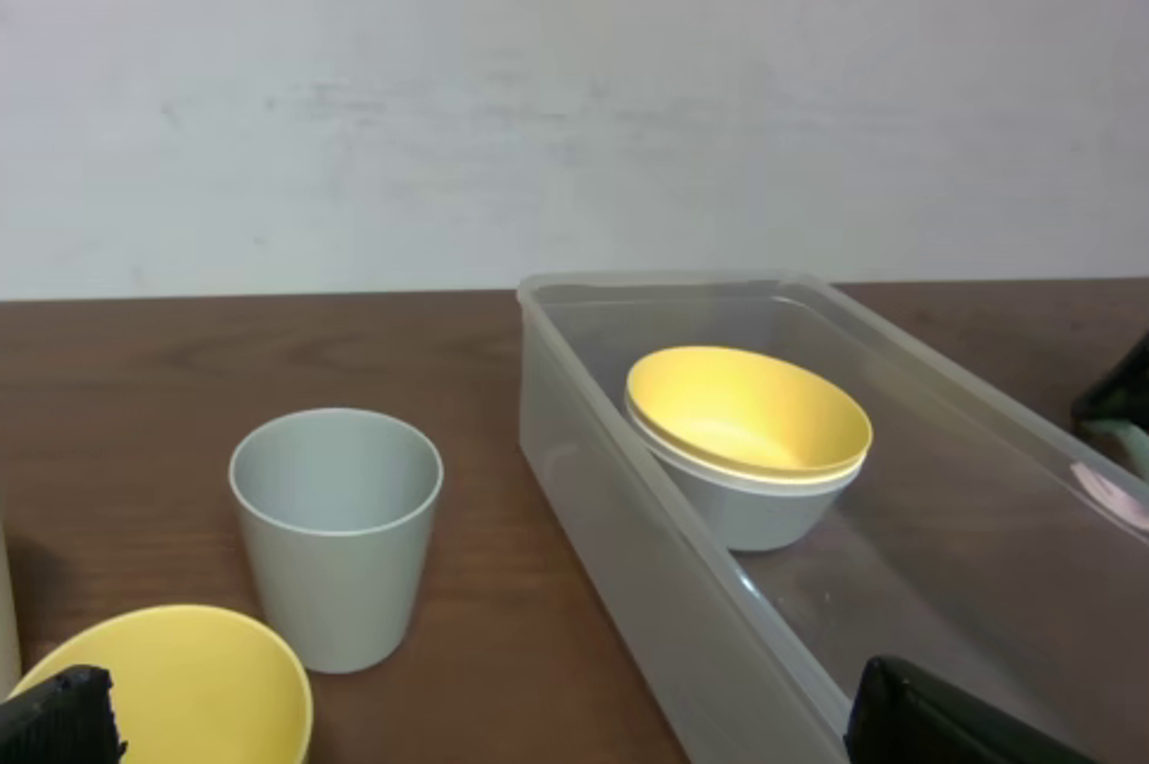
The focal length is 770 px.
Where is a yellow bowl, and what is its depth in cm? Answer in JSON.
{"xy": [739, 406], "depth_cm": 42.0}
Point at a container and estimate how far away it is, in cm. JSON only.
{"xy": [967, 570], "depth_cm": 34.9}
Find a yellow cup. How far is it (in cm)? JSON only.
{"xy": [212, 703], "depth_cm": 23.2}
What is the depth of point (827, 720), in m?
0.189
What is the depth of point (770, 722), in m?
0.218
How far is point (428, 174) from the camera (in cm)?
57.0
